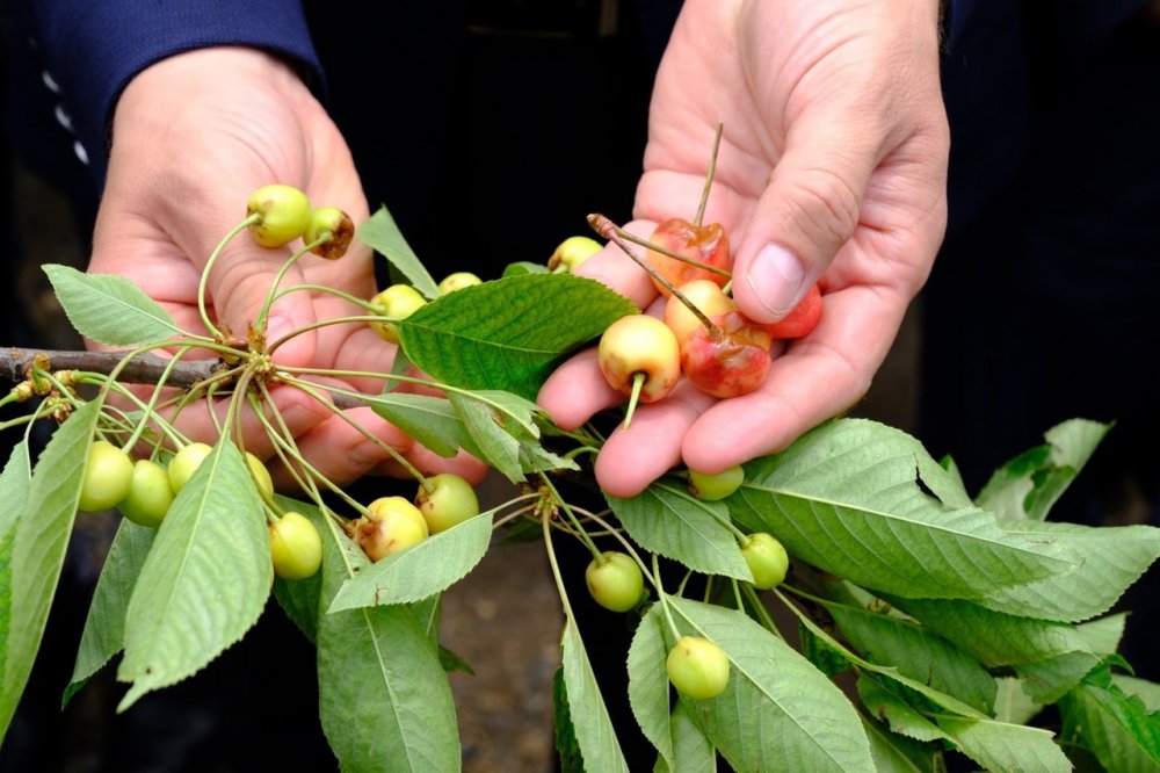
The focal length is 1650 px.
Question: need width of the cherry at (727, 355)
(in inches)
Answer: The cherry at (727, 355) measures 0.7 in across.

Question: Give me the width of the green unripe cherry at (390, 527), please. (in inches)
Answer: The true width of the green unripe cherry at (390, 527) is 0.6 in.

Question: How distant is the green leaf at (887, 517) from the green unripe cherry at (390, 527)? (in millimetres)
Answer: The 3D distance between the green unripe cherry at (390, 527) and the green leaf at (887, 517) comes to 112 mm.

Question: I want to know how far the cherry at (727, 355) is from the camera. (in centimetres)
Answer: Seen from the camera, the cherry at (727, 355) lies at a depth of 39.1 cm.

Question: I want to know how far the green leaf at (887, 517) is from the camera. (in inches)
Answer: From the lens, the green leaf at (887, 517) is about 14.8 in away.

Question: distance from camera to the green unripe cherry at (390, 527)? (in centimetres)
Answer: The range from the camera to the green unripe cherry at (390, 527) is 36.6 cm.

